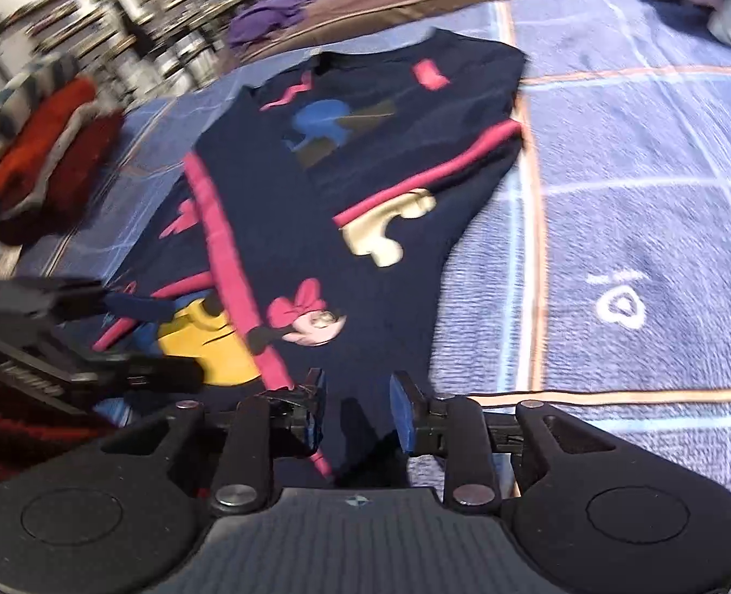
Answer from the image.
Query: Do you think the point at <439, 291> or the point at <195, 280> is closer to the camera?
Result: the point at <439, 291>
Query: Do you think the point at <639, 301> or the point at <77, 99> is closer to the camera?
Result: the point at <639, 301>
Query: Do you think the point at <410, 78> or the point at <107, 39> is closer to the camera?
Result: the point at <410, 78>
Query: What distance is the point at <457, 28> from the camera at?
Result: 448 mm
